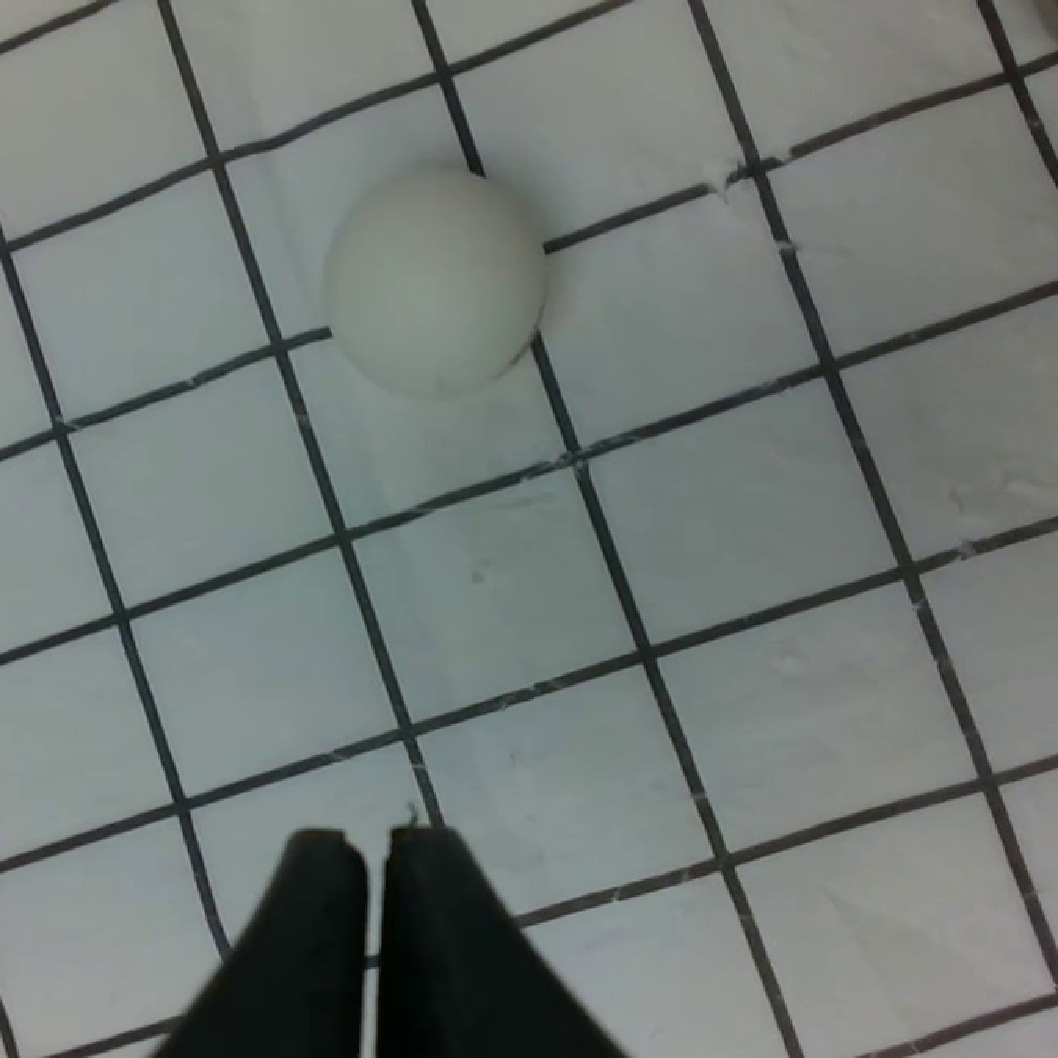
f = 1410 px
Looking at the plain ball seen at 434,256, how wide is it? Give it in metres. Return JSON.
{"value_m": 0.040}
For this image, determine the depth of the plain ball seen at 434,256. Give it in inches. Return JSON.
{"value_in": 9.8}
